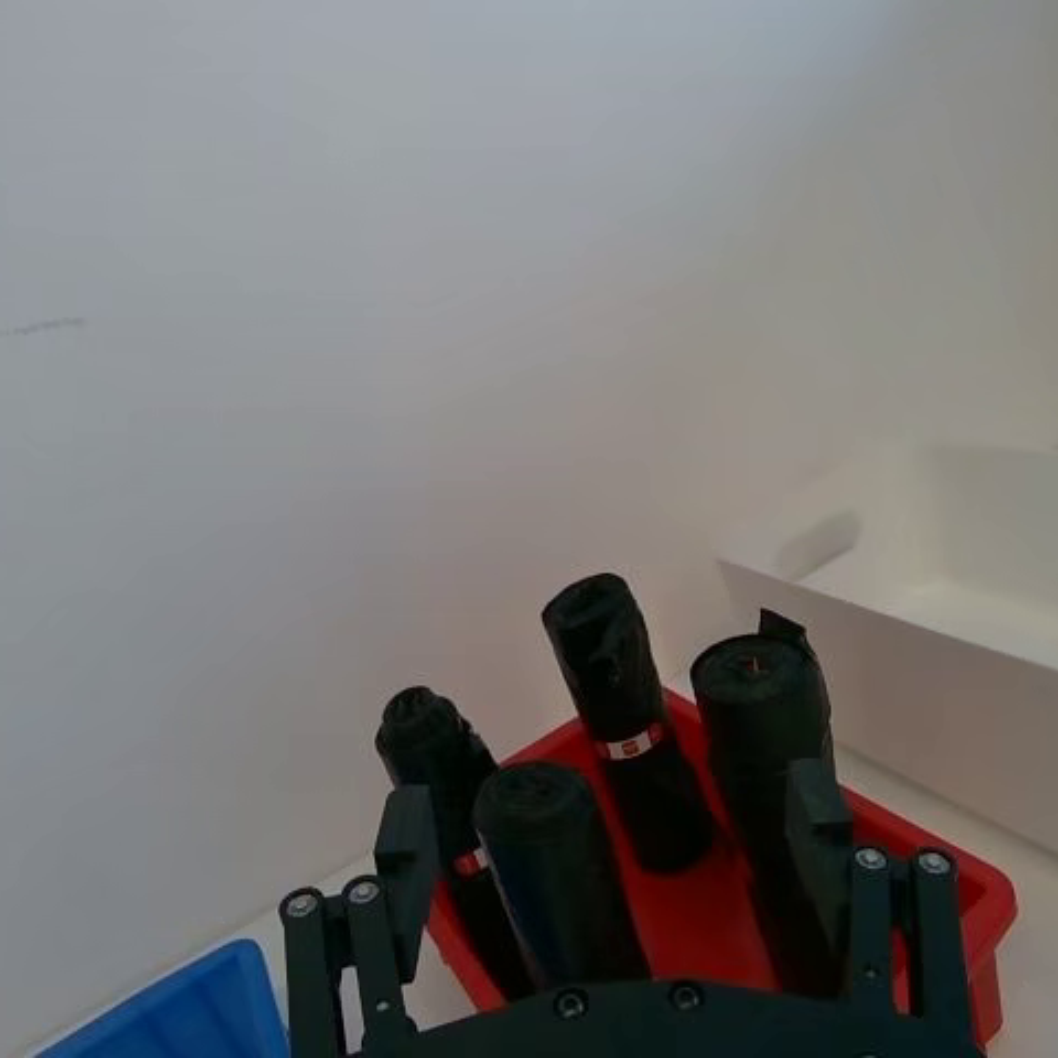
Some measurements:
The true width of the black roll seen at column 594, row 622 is 4 centimetres.
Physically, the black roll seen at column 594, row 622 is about 15 centimetres in length.
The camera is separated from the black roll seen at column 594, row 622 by 39 centimetres.
